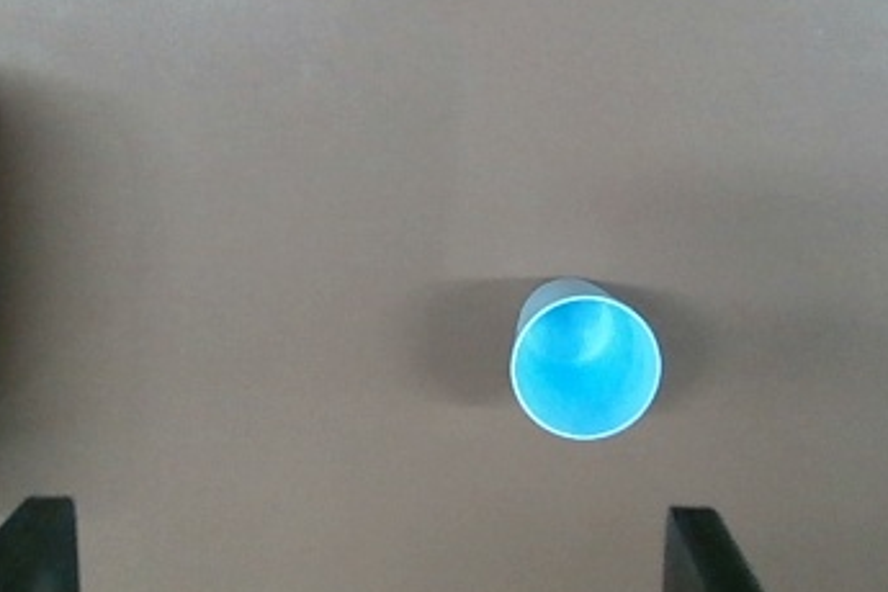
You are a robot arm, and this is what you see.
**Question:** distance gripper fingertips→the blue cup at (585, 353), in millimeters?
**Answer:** 432 mm

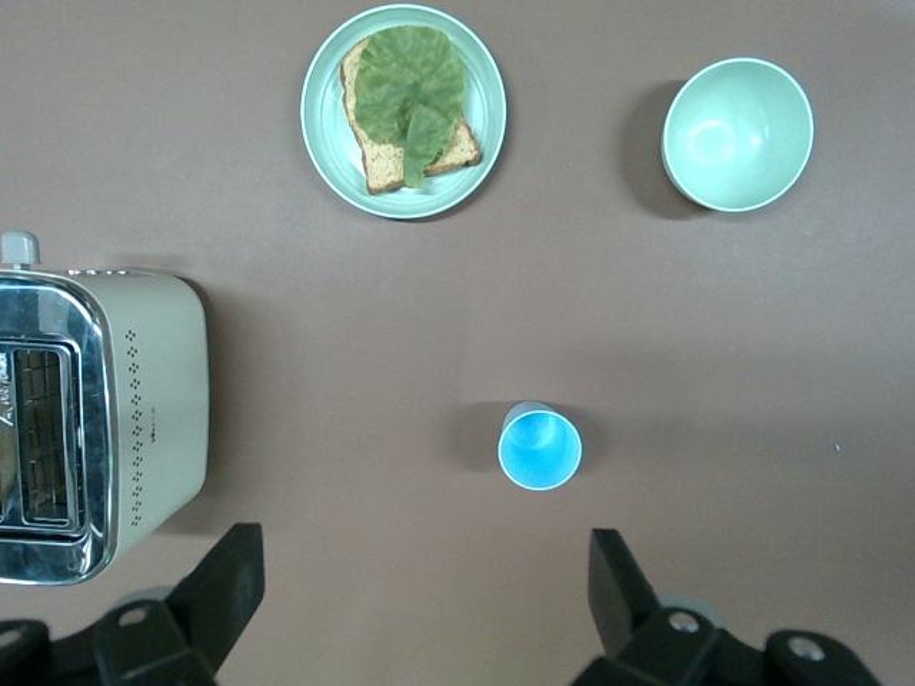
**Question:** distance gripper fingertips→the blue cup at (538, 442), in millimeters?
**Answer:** 435 mm

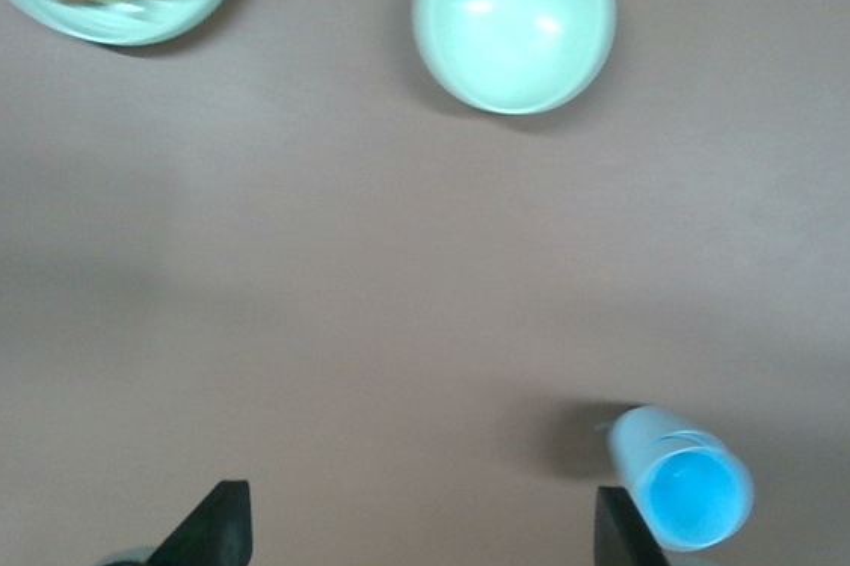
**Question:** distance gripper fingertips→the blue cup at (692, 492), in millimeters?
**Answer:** 357 mm

